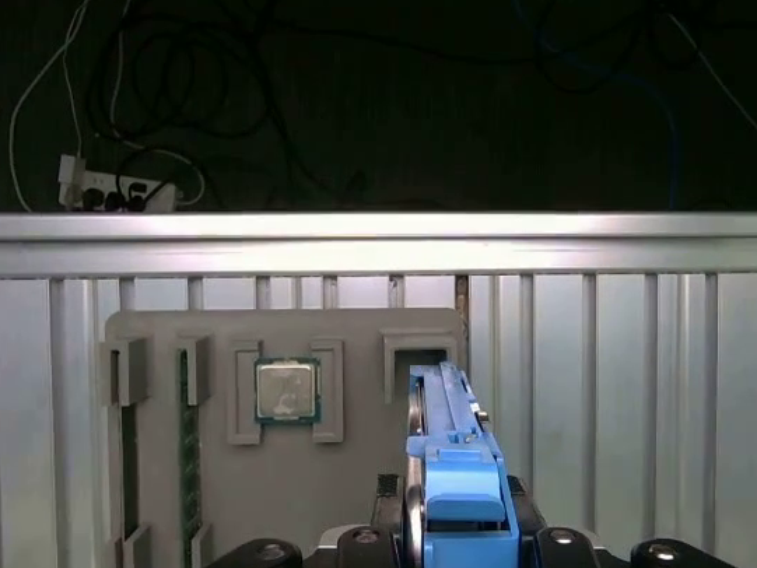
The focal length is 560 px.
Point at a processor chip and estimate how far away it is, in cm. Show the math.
Pixel: (286, 392)
Edges: (287, 358), (287, 423)
Apparent size = 423 - 358 = 65 px
Real size ≈ 3.7 cm
Distance = focal length × real size / apparent size = 560 × 3.7 / 65 = 31.9 cm
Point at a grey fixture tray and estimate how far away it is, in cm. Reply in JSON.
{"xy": [351, 484], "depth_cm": 32.5}
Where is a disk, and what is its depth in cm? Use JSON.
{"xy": [451, 431], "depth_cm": 15.3}
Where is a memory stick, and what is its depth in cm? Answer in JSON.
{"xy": [189, 451], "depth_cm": 30.4}
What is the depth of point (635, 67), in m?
1.182
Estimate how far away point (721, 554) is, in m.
0.355
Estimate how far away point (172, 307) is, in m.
0.324
